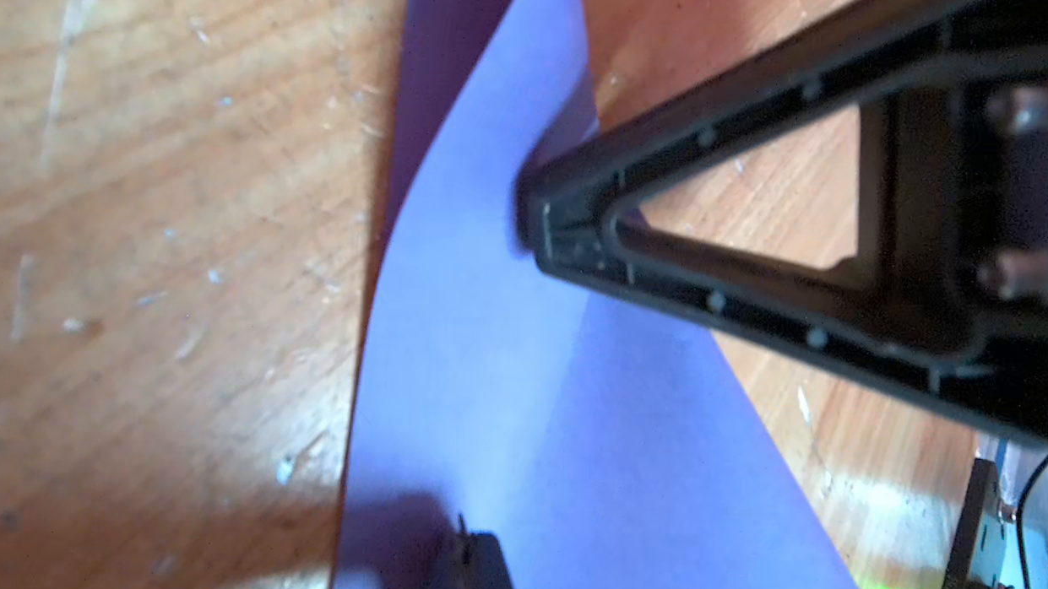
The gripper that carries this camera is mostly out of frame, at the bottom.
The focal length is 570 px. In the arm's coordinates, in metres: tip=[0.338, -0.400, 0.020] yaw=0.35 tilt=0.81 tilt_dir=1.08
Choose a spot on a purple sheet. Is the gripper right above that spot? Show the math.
Purple sheet: at (523, 434)
Where the gripper would land: (454, 559)
Gap right in the picture ≈ 0.015 m
Gap up in the picture ≈ 0.017 m
Picture right, in the arm's axes = (cos(yaw), sin(yaw)) = (cos(0.35), sin(0.35)) = (0.939, 0.343)
Picture up, in the arm's axes = (-sin(yaw), cos(yaw)) = (-0.343, 0.939)
Move = gap right * picture right + gap up * picture up = 0.015 * (0.939, 0.343) + 0.017 * (-0.343, 0.939) = (0.008, 0.021) m
Target = tip + move = (0.338, -0.400) + (0.008, 0.021) = (0.346, -0.379) m
Distance to move = sqrt(0.008^2 + 0.021^2) = 0.022 m
Lined up (within 0.02 m)? 0.022 >= 0.02, so no
